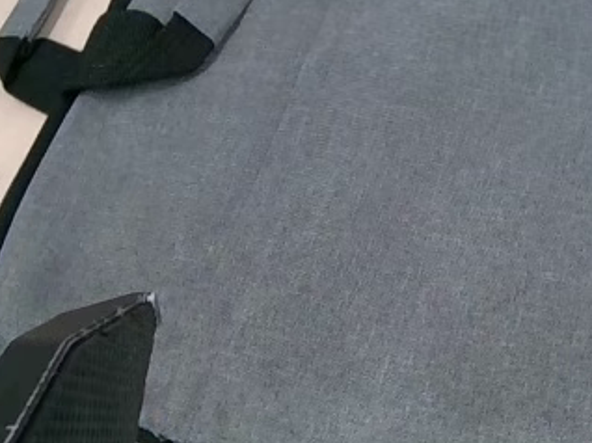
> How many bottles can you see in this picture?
None.
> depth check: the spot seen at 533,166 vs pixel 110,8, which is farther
Pixel 110,8.
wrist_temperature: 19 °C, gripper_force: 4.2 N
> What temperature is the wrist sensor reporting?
The wrist temperature is 19 °C.
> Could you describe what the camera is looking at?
Most of the view is filled by a bluish-grey woven fabric surface with faint creases. A dark, angular piece with a stitched-looking edge pokes in at the lower left, and at the upper left there are black and grey fabric pieces against a pale background.
